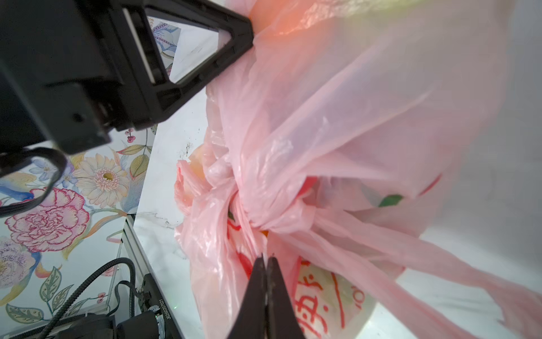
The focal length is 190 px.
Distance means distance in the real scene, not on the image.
<question>How far is the spot at (x=173, y=292) located from the spot at (x=234, y=192)?</question>
<answer>Approximately 344 mm.</answer>
<question>How far does the spot at (x=456, y=310) lie from the point of view of this shot?</question>
<answer>Approximately 123 mm.</answer>
<question>How far off is the spot at (x=283, y=22) from the spot at (x=160, y=163)?</question>
<answer>Approximately 429 mm.</answer>
<question>What's the range from the camera to the spot at (x=283, y=22)?</question>
<answer>Approximately 111 mm.</answer>
